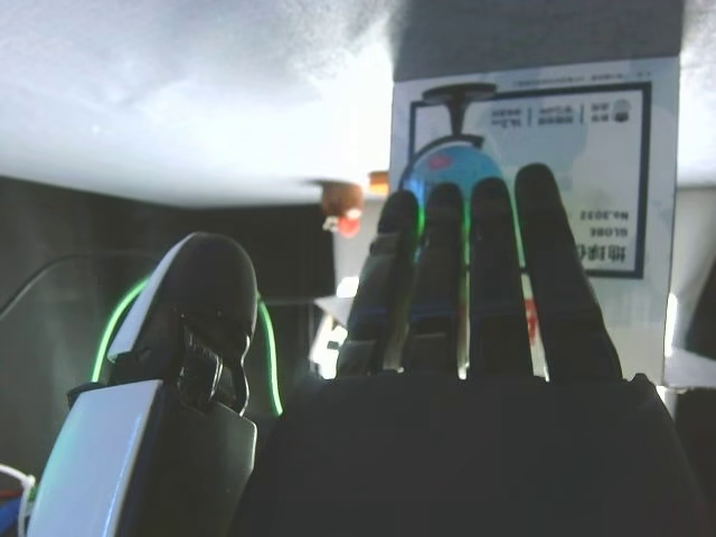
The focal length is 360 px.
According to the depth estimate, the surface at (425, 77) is 20.8 centimetres from the camera.
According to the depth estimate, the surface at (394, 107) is 21.5 centimetres from the camera.
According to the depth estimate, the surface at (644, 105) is 17.1 centimetres from the camera.
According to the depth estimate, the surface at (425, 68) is 19.9 centimetres from the camera.
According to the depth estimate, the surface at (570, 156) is 18.2 centimetres from the camera.
